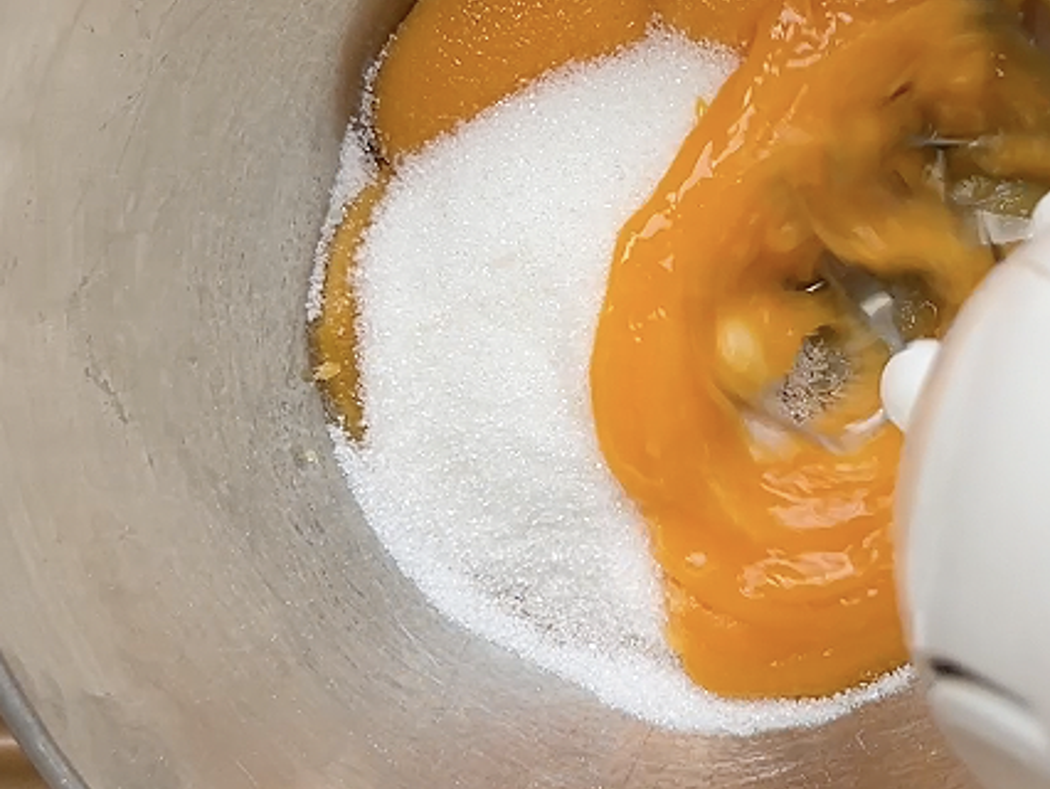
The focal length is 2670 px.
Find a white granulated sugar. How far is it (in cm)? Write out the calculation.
Position in the image: (526, 380)
Edges: (506, 99), (553, 671)
Size in pixels = sqrt((553 - 506)^2 + (671 - 99)^2) = 574 px
True size ≈ 8.0 cm
Depth = focal length * true size / size in pixels = 2670 * 8.0 / 574 = 37.2 cm
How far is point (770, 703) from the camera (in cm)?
36.5
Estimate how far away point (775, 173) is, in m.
0.375
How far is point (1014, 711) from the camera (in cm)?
25.9
